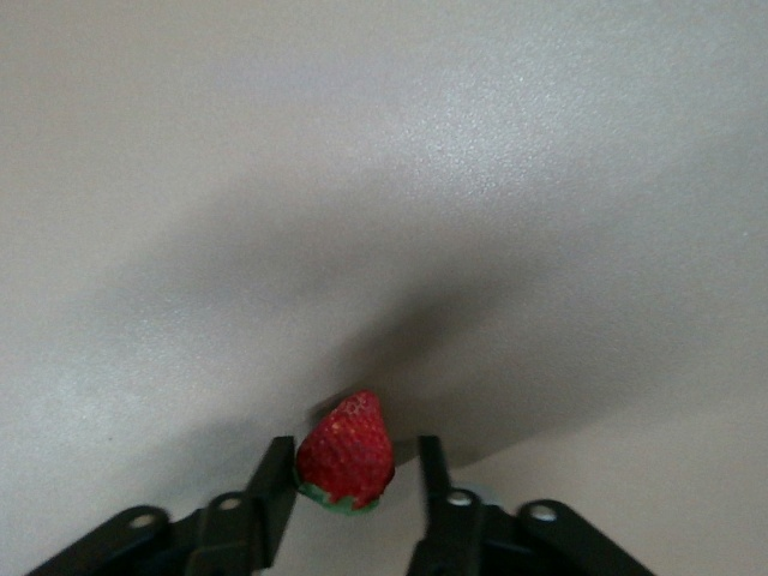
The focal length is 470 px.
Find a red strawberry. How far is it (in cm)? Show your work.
Pixel: (345, 461)
Edges: (322, 503), (379, 404)
Apparent span = √((379 - 322)² + (503 - 404)²) = 114 px
Physical span ≈ 3.4 cm
Distance = focal length × physical span / apparent span = 470 × 3.4 / 114 = 14.0 cm
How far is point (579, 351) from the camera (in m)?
0.150
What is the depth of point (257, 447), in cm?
16.7
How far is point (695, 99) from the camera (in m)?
0.134
